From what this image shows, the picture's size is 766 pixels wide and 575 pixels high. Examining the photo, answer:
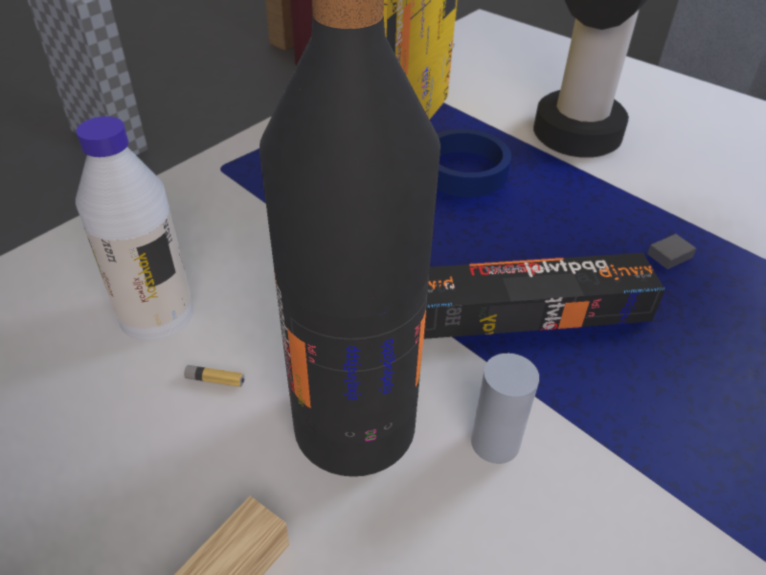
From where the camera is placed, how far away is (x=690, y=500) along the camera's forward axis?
45.1cm

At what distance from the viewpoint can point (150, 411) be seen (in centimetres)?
49.4

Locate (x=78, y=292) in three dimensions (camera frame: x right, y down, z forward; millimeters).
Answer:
(-261, 5, 582)

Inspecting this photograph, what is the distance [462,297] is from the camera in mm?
532

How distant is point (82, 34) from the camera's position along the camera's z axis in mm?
1824

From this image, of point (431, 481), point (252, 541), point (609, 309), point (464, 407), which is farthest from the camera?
point (609, 309)

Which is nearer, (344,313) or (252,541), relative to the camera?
(344,313)

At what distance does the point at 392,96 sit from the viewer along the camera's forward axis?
0.294 meters

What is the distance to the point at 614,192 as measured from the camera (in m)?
0.704

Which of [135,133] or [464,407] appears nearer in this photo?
[464,407]

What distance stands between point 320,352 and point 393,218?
0.326ft

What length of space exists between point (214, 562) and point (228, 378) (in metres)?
0.151

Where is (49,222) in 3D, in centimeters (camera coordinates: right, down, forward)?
(-92.3, -17.9, 187.4)

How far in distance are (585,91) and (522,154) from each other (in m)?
0.092

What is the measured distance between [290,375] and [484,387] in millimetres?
123

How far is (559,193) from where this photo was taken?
701 mm

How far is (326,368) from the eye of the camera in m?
0.383

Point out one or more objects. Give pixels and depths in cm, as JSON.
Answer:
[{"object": "bottle", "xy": [131, 234], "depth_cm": 47.1}, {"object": "box", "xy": [540, 295], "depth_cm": 53.5}]
